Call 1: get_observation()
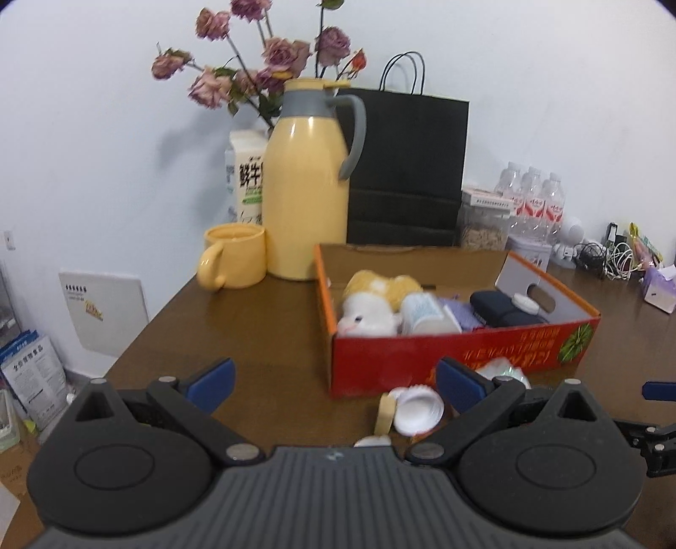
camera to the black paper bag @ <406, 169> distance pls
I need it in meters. ~0.559 m.
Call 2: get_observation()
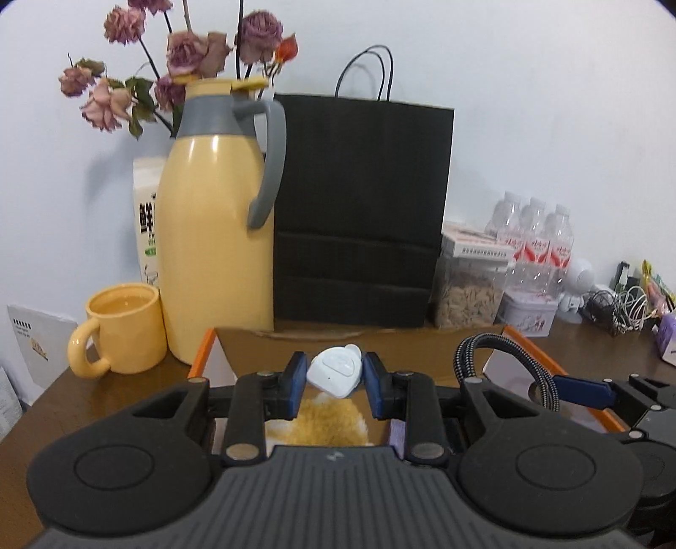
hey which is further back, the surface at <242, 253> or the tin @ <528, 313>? The tin @ <528, 313>.
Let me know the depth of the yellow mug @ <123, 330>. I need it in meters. ~0.276 m.
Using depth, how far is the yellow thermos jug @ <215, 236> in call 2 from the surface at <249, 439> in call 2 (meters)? ~0.254 m.
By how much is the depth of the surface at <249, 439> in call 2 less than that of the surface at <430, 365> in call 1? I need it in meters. 0.196 m.
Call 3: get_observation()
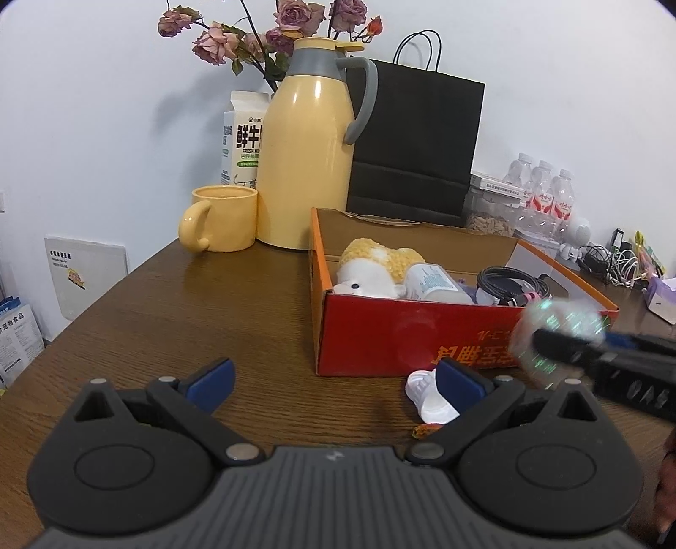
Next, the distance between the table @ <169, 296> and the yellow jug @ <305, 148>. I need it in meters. ~0.248 m.
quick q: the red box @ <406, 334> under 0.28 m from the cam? Yes.
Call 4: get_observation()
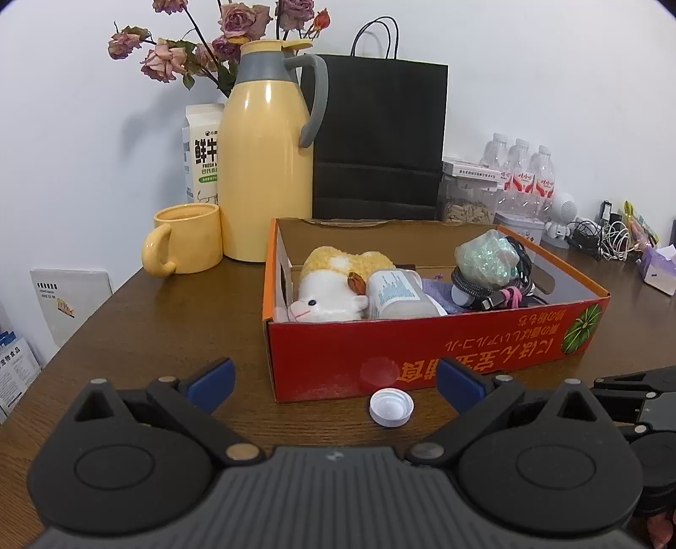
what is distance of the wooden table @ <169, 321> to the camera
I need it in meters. ~0.292 m.
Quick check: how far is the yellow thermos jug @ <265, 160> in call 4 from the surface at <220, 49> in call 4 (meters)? ~0.206 m.
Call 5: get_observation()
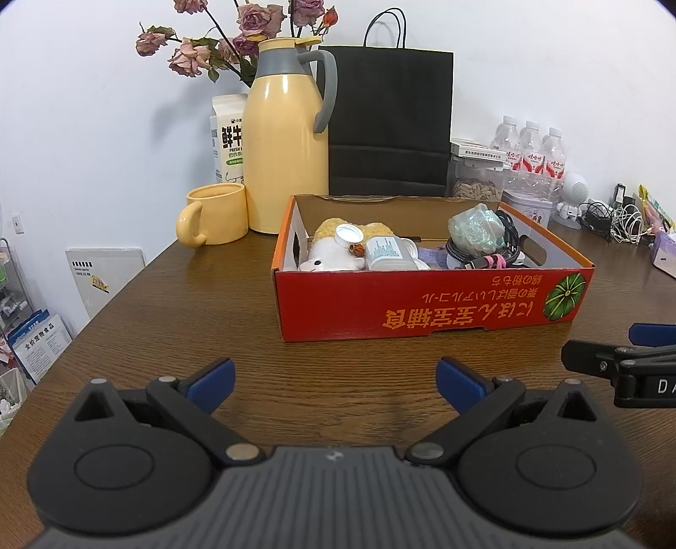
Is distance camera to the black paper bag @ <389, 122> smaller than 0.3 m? No.
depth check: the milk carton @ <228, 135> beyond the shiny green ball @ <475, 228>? Yes.
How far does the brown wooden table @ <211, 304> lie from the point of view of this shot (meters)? ~0.322 m.
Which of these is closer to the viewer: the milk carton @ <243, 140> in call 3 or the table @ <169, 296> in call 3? The table.
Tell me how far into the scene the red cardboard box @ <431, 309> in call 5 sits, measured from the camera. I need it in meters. ~0.256 m.
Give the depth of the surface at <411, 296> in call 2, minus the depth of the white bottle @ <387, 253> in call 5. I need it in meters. 0.183 m.
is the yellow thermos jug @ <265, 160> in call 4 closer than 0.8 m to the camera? Yes.
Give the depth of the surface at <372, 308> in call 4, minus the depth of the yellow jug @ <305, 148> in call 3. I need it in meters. -0.147 m.
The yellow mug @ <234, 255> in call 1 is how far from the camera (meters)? ~0.437 m.
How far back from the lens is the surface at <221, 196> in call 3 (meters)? ~0.448 m.
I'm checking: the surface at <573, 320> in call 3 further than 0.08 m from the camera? Yes.
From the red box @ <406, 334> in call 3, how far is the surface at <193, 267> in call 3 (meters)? ~0.273 m.
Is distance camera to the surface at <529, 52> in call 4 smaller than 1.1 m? Yes.
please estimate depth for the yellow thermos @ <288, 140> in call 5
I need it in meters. ~0.415 m.
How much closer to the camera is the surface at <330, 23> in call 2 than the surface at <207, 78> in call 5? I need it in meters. 0.176 m.
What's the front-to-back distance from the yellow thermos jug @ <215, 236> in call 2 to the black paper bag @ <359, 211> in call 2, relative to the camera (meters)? ~0.138 m.
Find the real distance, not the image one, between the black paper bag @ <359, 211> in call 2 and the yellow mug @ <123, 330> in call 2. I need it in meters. ~0.331 m.
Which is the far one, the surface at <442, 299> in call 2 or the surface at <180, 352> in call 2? The surface at <442, 299> in call 2.
